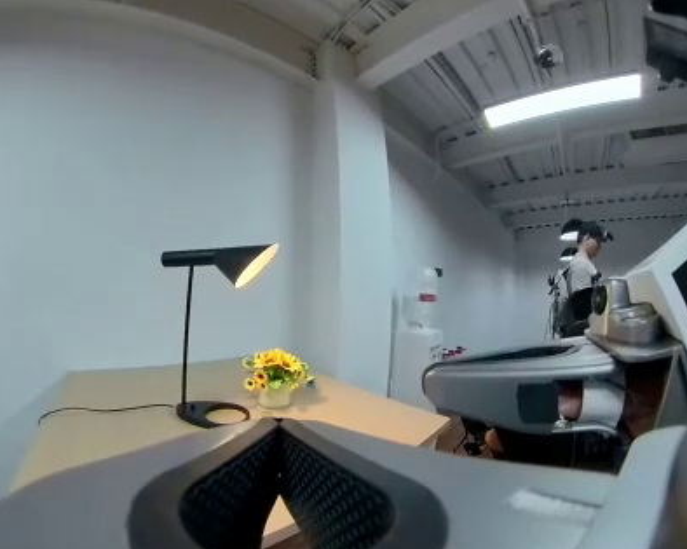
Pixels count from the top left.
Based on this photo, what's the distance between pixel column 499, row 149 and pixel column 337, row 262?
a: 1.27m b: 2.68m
b
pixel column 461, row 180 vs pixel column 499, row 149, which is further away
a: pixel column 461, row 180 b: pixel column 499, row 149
a
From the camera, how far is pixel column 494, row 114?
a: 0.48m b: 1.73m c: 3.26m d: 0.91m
b
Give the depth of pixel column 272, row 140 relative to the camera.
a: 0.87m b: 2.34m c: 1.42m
c
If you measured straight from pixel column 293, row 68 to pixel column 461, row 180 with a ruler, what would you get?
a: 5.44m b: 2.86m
b
